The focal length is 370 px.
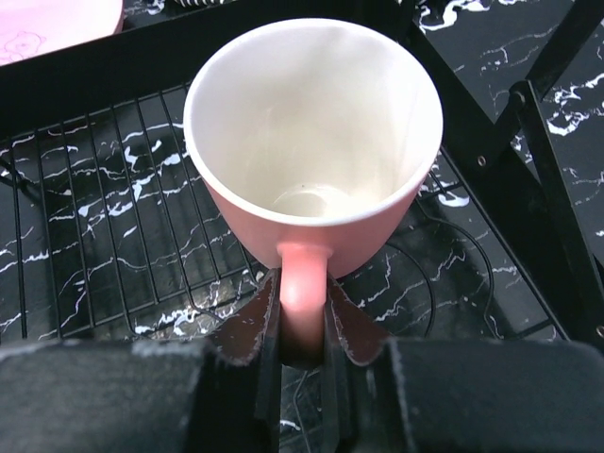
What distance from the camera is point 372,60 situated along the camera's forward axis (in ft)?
0.440

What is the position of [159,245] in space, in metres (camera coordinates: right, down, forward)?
(-0.095, 0.010, 0.241)

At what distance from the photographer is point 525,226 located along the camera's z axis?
18.5cm

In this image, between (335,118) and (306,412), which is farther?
(306,412)

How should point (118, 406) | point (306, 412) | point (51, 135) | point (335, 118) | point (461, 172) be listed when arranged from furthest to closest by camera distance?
point (51, 135) > point (461, 172) > point (306, 412) > point (335, 118) > point (118, 406)

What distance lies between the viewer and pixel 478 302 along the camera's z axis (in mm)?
218

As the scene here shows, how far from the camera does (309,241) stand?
0.359ft

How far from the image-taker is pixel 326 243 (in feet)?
0.366

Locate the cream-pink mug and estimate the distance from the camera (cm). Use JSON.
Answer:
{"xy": [311, 142], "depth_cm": 16.8}

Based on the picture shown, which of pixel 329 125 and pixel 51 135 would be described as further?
pixel 51 135

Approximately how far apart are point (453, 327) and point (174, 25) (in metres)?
0.252

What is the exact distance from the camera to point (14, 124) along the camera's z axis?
0.805 feet

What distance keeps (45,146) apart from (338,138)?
0.240 meters

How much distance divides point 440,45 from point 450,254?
0.185 meters

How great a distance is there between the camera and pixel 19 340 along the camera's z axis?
0.718ft

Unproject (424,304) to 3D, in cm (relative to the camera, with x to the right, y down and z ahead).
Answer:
(7.0, 4.4, 21.9)

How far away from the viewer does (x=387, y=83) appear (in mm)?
136

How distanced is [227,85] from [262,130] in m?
0.028
